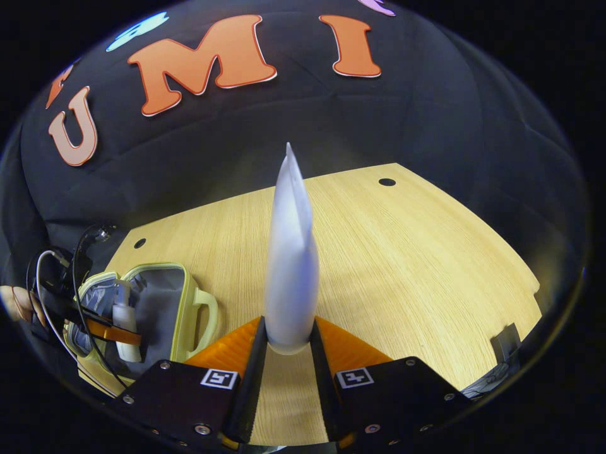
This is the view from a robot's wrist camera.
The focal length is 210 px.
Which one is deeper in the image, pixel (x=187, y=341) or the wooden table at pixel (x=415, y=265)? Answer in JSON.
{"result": "wooden table at pixel (x=415, y=265)"}
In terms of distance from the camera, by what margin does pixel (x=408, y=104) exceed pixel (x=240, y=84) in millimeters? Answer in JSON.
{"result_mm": 124}
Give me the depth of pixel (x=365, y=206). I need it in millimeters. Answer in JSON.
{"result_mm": 514}
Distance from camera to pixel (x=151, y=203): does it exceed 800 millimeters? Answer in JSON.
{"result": false}
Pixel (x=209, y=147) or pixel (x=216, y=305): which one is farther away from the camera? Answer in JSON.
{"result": "pixel (x=209, y=147)"}
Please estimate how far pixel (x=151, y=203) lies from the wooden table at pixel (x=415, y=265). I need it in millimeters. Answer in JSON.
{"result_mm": 786}
